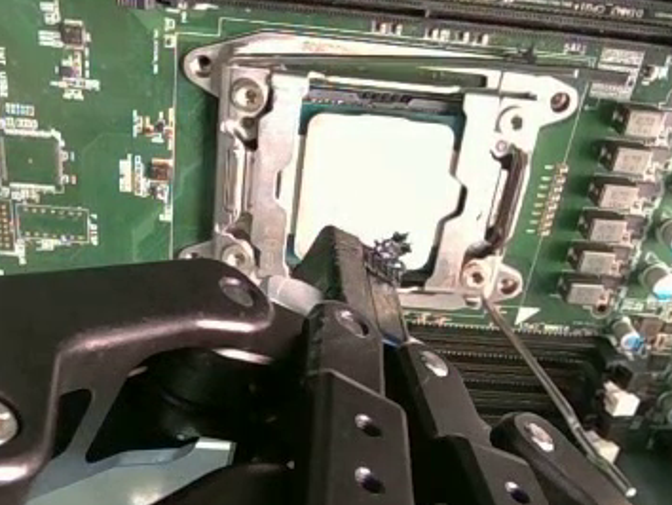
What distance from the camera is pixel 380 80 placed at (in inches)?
7.73

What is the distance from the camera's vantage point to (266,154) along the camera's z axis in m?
0.20

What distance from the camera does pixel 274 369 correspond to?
0.11m

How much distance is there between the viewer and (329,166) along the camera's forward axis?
0.20 m

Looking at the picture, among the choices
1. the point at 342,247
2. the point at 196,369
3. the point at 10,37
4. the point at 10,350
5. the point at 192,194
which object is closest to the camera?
the point at 10,350

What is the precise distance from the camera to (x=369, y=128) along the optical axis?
0.647 ft

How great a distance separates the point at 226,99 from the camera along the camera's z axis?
0.19m

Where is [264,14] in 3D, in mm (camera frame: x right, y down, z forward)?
(-18, -58, 190)

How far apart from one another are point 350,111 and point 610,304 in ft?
0.34

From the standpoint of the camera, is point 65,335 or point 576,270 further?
point 576,270

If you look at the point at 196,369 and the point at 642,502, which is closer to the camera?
the point at 196,369

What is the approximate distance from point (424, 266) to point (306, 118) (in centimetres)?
5.5

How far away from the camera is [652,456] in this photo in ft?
0.88

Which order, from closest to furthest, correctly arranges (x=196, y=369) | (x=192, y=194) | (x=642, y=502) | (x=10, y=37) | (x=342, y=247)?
(x=196, y=369) → (x=342, y=247) → (x=10, y=37) → (x=192, y=194) → (x=642, y=502)

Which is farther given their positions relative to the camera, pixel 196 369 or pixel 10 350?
pixel 196 369

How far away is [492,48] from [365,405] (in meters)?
0.13

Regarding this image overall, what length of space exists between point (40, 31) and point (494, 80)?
11.5 centimetres

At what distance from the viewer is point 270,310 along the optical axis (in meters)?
0.12

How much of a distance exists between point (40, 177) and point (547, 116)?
5.42 inches

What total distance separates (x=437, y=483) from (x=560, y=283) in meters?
0.14

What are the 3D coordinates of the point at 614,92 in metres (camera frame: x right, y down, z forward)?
(0.073, -0.042, 0.206)

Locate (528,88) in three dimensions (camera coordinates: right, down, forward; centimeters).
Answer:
(5.0, -4.2, 20.1)

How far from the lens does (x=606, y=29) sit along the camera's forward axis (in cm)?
19.6
